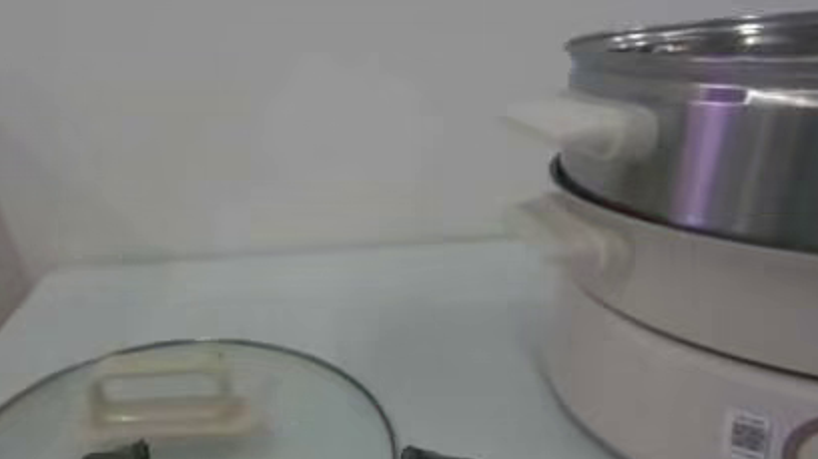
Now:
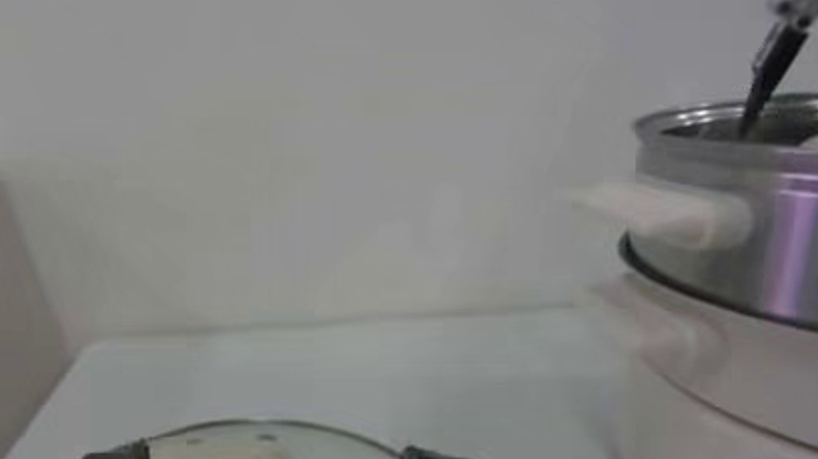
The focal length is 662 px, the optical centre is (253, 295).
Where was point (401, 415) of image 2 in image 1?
[345, 338]
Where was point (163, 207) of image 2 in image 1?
[119, 134]
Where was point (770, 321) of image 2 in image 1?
[677, 229]
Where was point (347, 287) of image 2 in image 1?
[303, 217]
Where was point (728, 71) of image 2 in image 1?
[680, 1]
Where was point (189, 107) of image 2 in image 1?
[143, 30]
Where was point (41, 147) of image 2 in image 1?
out of view
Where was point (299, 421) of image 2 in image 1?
[247, 341]
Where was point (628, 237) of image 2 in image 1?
[558, 159]
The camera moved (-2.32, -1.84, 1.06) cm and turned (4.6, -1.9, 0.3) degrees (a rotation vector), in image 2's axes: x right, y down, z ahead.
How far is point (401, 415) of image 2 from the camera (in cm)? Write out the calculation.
In image 1: (345, 338)
Lens distortion: small
Corrected for the turn = (345, 338) rotated by (-4.6, 1.9, -0.3) degrees = (369, 392)
Shift in x = 369 - 401 = -32 px
Pixels from centre = 369 - 253 = 116 px
Depth = (focal length × move right - pixels from centre × move ahead) / shift = (662 × (-2.32) - 116 × 1.06) / (-32) = (-1535.84 - 122.96) / (-32) = -1658.8 / (-32) = 51.8 cm
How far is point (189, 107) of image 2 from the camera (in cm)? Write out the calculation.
In image 1: (143, 30)
Lens distortion: small
Corrected for the turn = (143, 30) rotated by (-4.6, 1.9, -0.3) degrees = (167, 91)
Shift in x = 167 - 189 = -22 px
Pixels from centre = 167 - 253 = -86 px
Depth = (focal length × move right - pixels from centre × move ahead) / shift = (662 × (-2.32) - (-86) × 1.06) / (-22) = (-1535.84 - (-91.16)) / (-22) = -1444.68 / (-22) = 65.7 cm
